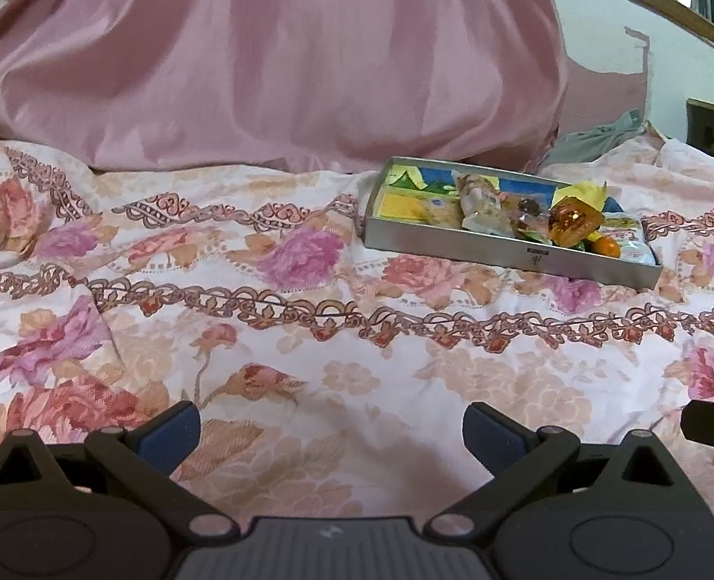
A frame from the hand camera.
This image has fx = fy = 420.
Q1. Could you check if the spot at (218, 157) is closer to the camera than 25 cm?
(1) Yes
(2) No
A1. 2

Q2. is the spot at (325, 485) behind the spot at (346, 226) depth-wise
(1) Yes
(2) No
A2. 2

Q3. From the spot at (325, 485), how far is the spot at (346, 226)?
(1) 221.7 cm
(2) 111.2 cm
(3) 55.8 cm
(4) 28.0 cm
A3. 4

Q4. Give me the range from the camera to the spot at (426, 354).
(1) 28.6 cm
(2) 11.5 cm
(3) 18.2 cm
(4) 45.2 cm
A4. 1

